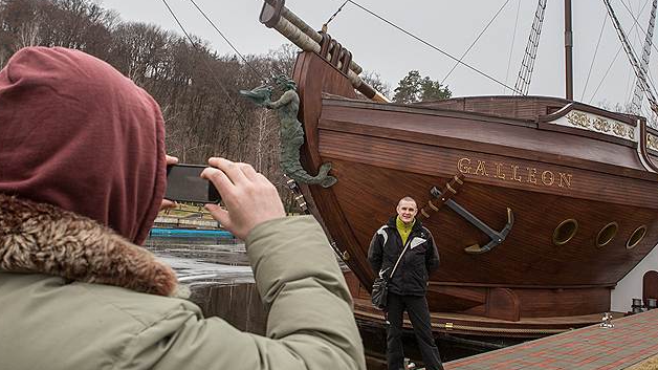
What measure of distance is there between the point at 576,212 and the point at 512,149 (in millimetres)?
1442

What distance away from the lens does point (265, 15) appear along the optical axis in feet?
22.4

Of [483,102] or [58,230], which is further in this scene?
[483,102]

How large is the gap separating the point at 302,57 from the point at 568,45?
9.61 m

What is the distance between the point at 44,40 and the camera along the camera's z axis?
41881 millimetres

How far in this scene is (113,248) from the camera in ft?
2.84

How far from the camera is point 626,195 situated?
9.04 meters

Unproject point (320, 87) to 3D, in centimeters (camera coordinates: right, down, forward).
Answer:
(-11, -119, 763)

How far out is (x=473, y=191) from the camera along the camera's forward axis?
25.6ft

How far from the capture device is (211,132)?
5030 centimetres

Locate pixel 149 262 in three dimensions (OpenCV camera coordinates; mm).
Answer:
(-255, 110, 898)

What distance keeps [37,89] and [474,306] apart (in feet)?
27.5

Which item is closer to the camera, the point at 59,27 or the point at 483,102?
the point at 483,102

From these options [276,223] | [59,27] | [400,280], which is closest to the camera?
[276,223]

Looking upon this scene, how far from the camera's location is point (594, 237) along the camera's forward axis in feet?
29.7

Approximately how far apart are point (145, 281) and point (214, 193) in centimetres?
32

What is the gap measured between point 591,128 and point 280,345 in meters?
9.26

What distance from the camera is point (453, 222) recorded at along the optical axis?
7996 millimetres

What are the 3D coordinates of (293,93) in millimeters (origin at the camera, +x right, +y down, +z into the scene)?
(-407, -1063, 7308)

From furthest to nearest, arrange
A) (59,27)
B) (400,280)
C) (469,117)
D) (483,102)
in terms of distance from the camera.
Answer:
(59,27) > (483,102) > (469,117) > (400,280)

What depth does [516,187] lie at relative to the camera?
7935mm

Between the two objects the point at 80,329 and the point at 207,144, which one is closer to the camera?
the point at 80,329

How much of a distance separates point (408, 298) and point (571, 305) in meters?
5.40
